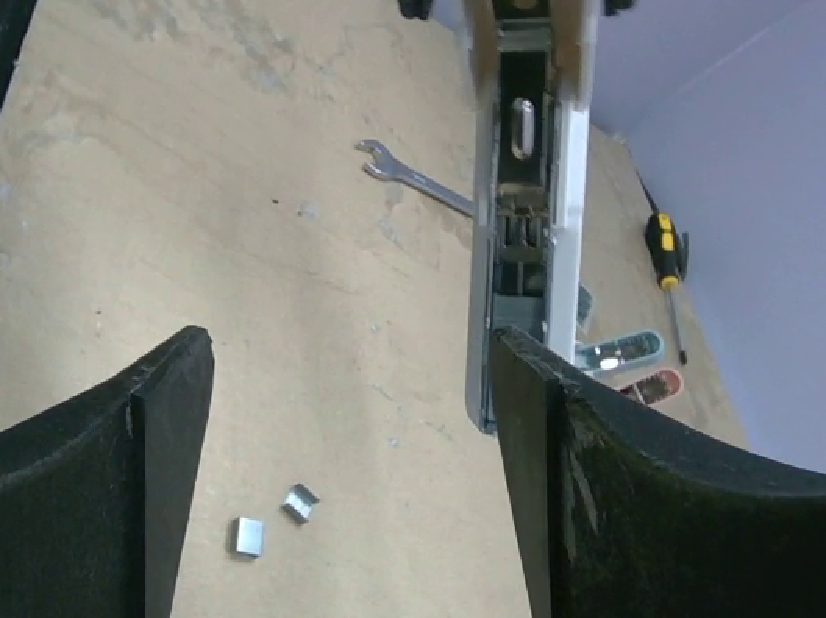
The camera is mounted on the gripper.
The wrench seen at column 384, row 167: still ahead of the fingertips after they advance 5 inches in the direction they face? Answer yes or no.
Yes.

